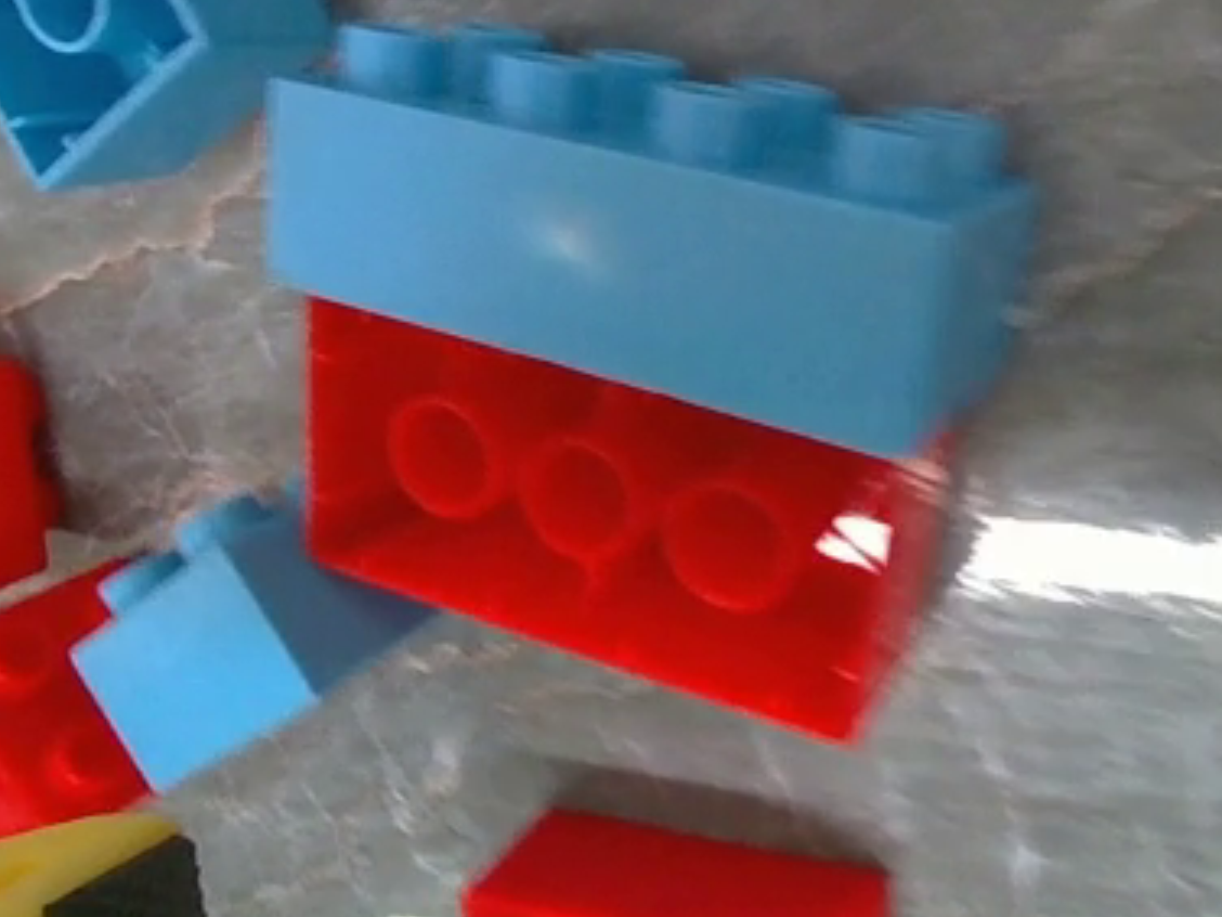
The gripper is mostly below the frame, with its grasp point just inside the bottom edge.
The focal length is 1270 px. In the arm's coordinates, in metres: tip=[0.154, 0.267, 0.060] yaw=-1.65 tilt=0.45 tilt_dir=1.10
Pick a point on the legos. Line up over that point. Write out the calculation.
Legos: at (641, 245)
Going straight down, the gripper lands at: (984, 617)
Error right in the picture ≈ -0.020 m
Error up in the picture ≈ 0.043 m
Picture right, in the arm's axes = (cos(yaw), sin(yaw)) = (cos(-1.65), sin(-1.65)) = (-0.079, -0.997)
Picture up, in the arm's axes = (-sin(yaw), cos(yaw)) = (0.997, -0.079)
Move = error right · picture right + error up · picture up = -0.020 · (-0.079, -0.997) + 0.043 · (0.997, -0.079) = (0.044, 0.017) m
Target = tip + move = (0.154, 0.267) + (0.044, 0.017) = (0.198, 0.284) m
Distance to move = √(0.044² + 0.017²) = 0.047 m
Lined up before moving (within 0.02 m)? 0.047 ≥ 0.02, so no
